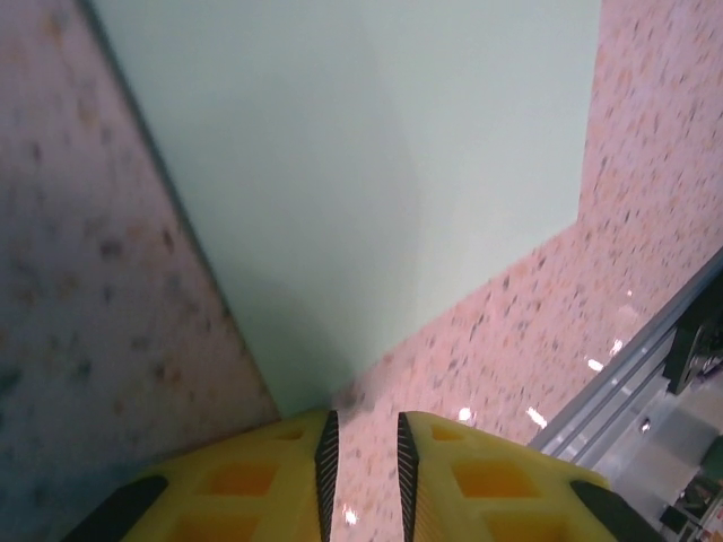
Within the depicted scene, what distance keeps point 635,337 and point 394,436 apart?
0.15m

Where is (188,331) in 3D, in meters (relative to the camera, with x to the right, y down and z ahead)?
(-0.026, 0.009, 0.065)

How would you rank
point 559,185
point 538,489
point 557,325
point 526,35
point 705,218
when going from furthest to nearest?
point 705,218 → point 557,325 → point 559,185 → point 526,35 → point 538,489

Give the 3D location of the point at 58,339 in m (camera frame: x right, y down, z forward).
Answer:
(-0.038, 0.009, 0.055)

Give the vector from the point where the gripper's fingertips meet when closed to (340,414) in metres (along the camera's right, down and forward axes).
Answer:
(-0.006, -0.003, 0.002)

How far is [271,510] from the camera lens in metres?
0.06

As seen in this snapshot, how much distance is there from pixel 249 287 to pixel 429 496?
0.132 ft

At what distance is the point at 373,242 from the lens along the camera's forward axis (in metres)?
0.08

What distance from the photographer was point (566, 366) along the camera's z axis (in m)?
0.17

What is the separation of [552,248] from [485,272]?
30 millimetres

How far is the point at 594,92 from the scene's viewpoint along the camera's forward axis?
0.346 ft

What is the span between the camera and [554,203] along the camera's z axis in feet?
0.37

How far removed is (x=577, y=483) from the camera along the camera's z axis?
0.200 ft

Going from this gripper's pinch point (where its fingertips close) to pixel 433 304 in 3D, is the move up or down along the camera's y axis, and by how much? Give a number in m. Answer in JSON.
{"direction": "up", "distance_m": 0.027}

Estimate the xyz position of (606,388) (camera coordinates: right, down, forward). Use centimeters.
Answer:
(11.7, 5.7, 20.9)

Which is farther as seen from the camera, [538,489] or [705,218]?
[705,218]

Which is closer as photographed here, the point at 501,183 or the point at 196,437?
the point at 196,437

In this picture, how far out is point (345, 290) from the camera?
0.266 ft

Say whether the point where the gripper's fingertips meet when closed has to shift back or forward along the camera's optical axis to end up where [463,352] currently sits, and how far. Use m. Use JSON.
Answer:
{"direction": "forward", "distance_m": 0.023}

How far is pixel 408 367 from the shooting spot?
0.337 ft

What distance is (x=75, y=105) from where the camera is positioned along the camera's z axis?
4.7 centimetres

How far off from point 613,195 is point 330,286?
0.338 ft

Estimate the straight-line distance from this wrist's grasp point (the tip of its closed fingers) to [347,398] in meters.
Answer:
0.008

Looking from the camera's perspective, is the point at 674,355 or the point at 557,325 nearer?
the point at 557,325

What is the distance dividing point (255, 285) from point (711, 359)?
1.113 ft

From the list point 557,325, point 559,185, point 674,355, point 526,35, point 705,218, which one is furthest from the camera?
point 674,355

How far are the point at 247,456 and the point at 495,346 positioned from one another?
79 mm
